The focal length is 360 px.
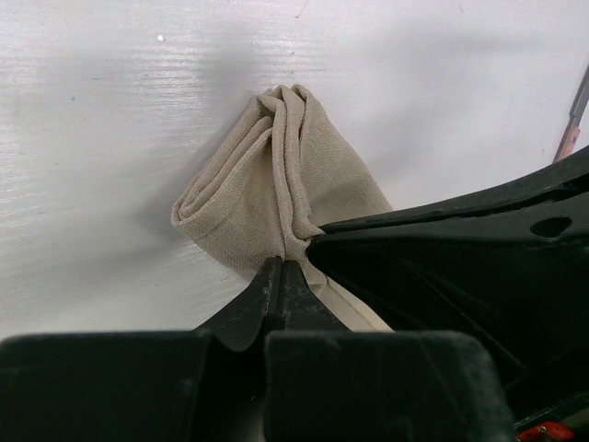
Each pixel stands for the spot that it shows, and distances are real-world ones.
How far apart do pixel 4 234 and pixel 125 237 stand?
1.64 inches

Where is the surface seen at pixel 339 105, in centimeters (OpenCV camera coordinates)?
(2.3, -6.7, 19.9)

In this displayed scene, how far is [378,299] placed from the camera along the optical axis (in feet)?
0.426

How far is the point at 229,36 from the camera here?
158 millimetres

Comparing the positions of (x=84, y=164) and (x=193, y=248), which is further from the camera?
(x=193, y=248)

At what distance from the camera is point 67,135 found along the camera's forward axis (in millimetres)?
135

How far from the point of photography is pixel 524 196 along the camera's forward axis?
0.105 metres

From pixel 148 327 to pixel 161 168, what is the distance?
77mm

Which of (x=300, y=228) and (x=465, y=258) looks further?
(x=300, y=228)

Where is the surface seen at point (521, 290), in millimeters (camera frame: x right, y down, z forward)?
(63, 18, 100)

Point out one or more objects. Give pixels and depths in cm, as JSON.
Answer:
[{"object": "soft beige woven napkin", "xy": [276, 175], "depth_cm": 14.5}]

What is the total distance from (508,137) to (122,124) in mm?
293

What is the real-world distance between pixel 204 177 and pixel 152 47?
0.055 metres

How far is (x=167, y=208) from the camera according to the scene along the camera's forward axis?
16.3 cm

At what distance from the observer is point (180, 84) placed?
0.499 feet

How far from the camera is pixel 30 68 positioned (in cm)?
12.5

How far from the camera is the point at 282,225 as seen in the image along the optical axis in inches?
5.54

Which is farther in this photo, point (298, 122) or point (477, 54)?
point (477, 54)
